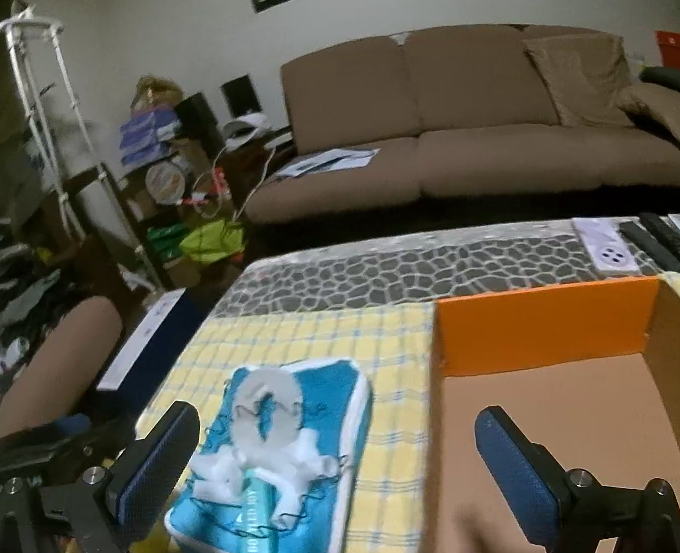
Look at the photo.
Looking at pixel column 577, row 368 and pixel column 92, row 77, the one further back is pixel column 92, row 77.
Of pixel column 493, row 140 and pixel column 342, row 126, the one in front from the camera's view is pixel column 493, row 140.
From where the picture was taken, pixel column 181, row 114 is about 1.47 meters away.
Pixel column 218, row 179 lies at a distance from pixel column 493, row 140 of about 1.04 meters.
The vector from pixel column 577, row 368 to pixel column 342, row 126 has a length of 1.43 meters.
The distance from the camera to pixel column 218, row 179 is 1.25 meters.
